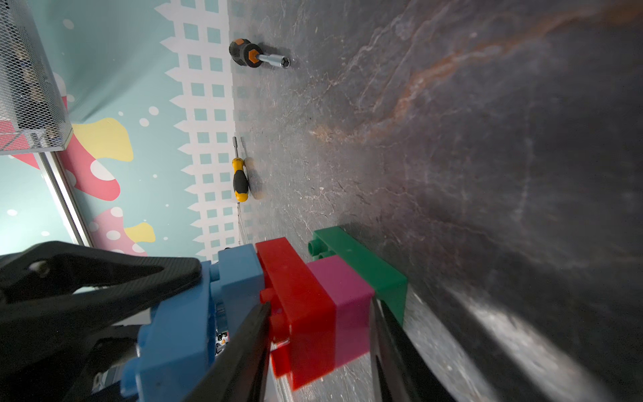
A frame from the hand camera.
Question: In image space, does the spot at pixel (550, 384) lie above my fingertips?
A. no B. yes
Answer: A

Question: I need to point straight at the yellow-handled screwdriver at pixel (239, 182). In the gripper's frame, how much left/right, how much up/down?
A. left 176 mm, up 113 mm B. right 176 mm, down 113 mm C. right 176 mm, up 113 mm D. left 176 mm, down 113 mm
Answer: D

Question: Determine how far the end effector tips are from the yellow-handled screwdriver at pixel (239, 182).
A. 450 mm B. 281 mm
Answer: A

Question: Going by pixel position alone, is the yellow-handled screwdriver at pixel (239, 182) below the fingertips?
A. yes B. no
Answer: B

